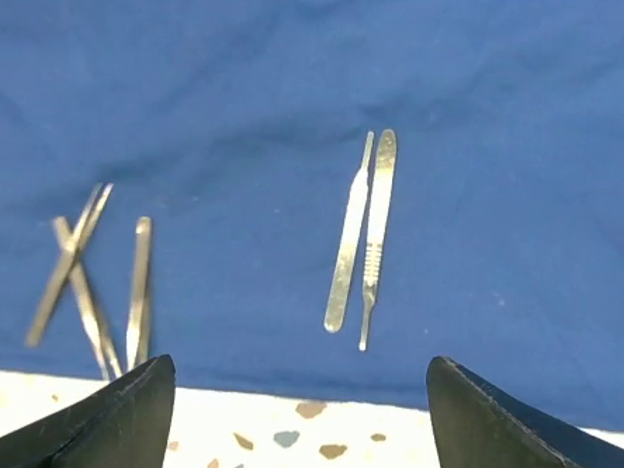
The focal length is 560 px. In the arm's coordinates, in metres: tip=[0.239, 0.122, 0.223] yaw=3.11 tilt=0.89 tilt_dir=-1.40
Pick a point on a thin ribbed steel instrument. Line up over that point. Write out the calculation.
Thin ribbed steel instrument: at (385, 158)
Going straight down, the gripper lands at: (379, 330)
Offset right in the picture ≈ 0.004 m
Offset up in the picture ≈ 0.106 m
Picture right, in the arm's axes = (cos(yaw), sin(yaw)) = (cos(3.11), sin(3.11)) = (-1.000, 0.032)
Picture up, in the arm's axes = (-sin(yaw), cos(yaw)) = (-0.032, -1.000)
Move = offset right × picture right + offset up × picture up = 0.004 × (-1.000, 0.032) + 0.106 × (-0.032, -1.000) = (-0.007, -0.106) m
Goal = tip + move = (0.239, 0.122) + (-0.007, -0.106) = (0.232, 0.016) m
Length of the move = √((-0.007)² + (-0.106)²) = 0.106 m
Lined up before moving (within 0.02 m)? 0.106 ≥ 0.02, so no
